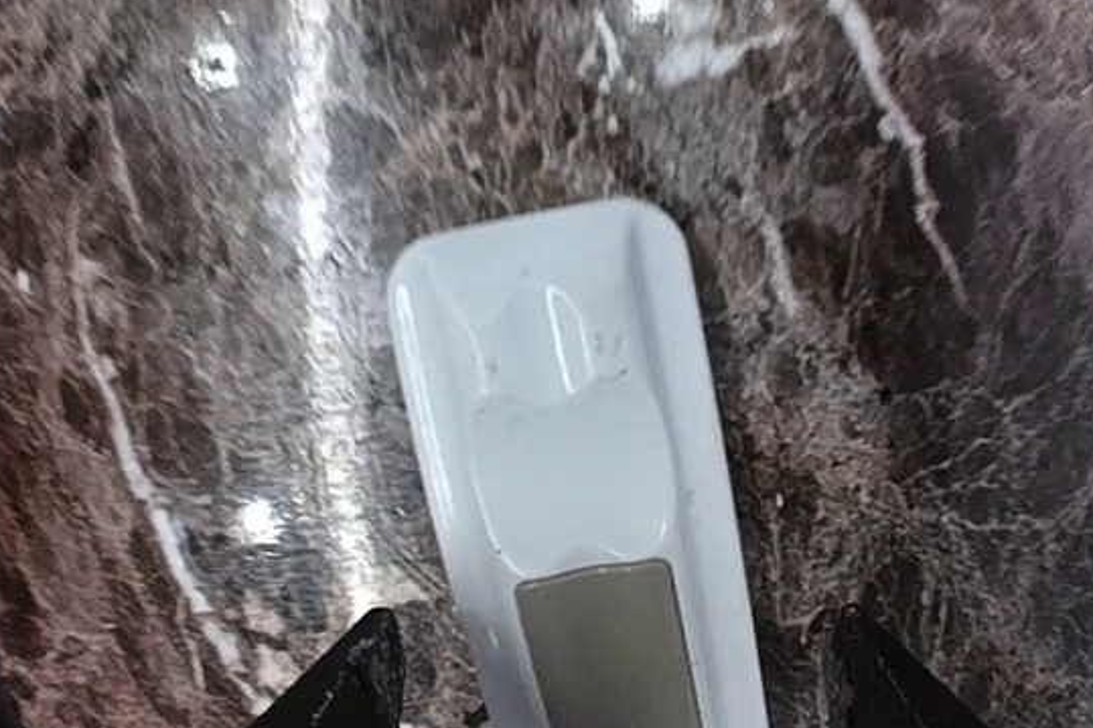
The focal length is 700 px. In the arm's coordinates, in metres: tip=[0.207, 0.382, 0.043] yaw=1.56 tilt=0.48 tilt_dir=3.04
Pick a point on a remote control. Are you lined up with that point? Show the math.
Remote control: pixel (580, 475)
Spot straight below the gripper: (612, 629)
Gap right in the image ≈ -0.004 m
Gap up in the image ≈ 0.025 m
Image right, in the arm's axes = (cos(yaw), sin(yaw)) = (cos(1.56), sin(1.56)) = (0.011, 1.000)
Image up, in the arm's axes = (-sin(yaw), cos(yaw)) = (-1.000, 0.011)
Move = gap right * image right + gap up * image up = -0.004 * (0.011, 1.000) + 0.025 * (-1.000, 0.011) = (-0.025, -0.004) m
New position = tip + move = (0.207, 0.382) + (-0.025, -0.004) = (0.182, 0.378) m
Length of the move = sqrt((-0.025)^2 + (-0.004)^2) = 0.025 m
Lined up (within 0.02 m)? 0.025 >= 0.02, so no
